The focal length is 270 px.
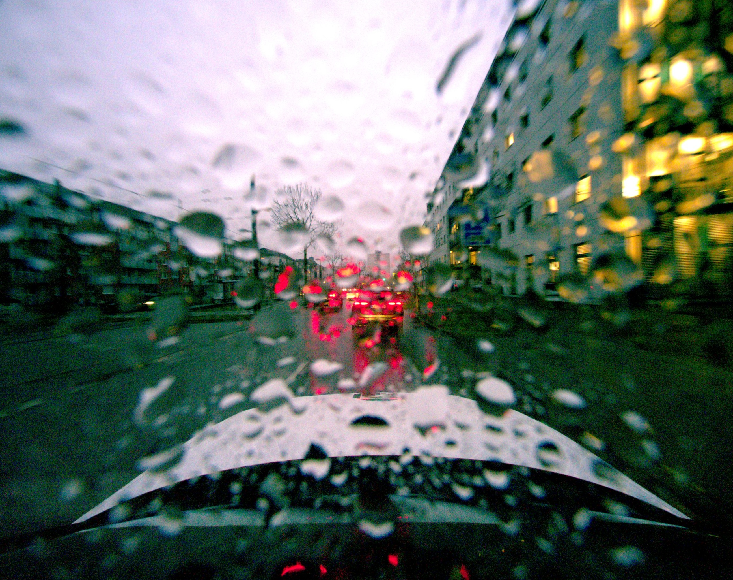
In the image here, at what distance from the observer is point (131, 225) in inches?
1823

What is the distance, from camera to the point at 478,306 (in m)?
14.6

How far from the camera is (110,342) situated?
27.2 feet

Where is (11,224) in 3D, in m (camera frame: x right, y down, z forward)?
(-41.94, -7.35, 31.96)

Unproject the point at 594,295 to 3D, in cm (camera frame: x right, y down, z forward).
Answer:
(1115, 37, 1376)

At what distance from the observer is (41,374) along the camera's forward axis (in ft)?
16.9

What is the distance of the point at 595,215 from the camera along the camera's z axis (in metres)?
13.4

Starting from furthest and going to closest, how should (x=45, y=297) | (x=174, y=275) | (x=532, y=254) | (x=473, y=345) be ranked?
(x=174, y=275) → (x=45, y=297) → (x=532, y=254) → (x=473, y=345)

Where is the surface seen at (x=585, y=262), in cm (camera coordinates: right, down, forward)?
(1171, -139, 1502)

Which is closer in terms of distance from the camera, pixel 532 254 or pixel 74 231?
pixel 532 254

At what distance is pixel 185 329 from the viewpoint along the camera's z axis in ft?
35.8

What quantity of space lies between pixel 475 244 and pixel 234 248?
8141 cm

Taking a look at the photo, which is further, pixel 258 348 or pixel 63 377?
pixel 258 348

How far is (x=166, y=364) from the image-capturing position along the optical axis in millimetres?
5999

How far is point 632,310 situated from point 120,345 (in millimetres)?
17454

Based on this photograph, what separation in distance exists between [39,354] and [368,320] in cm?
858

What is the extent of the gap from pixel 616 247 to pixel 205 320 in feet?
63.1

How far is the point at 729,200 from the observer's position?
40.0ft

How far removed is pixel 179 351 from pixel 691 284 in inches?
774

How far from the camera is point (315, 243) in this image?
28.2m

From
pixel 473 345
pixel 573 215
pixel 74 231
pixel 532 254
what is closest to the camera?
pixel 473 345

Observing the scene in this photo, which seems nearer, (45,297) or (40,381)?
(40,381)

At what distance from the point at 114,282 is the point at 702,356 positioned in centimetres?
2769
